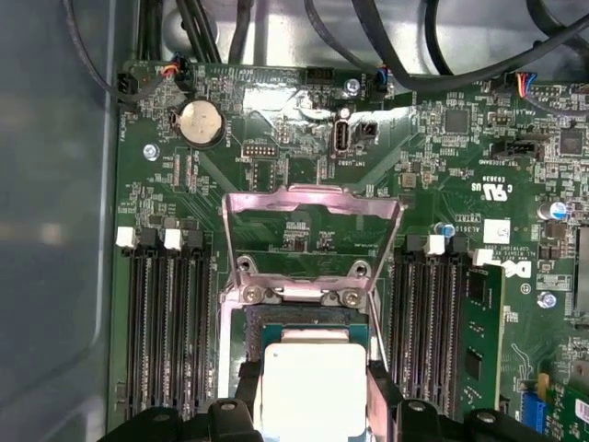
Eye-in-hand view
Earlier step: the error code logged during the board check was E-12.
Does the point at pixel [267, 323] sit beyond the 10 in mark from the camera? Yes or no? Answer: no
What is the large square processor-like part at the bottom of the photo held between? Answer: The black gripper jaws
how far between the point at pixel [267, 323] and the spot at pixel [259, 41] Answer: 5.5 in
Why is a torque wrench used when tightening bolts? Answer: It lets you tighten a bolt to a set torque, so it is neither too loose nor too tight.
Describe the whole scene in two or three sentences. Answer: A green circuit board sits inside a metal case, with black cables running across the top. Rows of dark memory slots stand on either side of a raised metal frame. At the bottom, a black gripper is at a square chip with a pale metal top.
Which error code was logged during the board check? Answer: E-12
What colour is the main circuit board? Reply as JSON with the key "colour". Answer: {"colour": "green"}
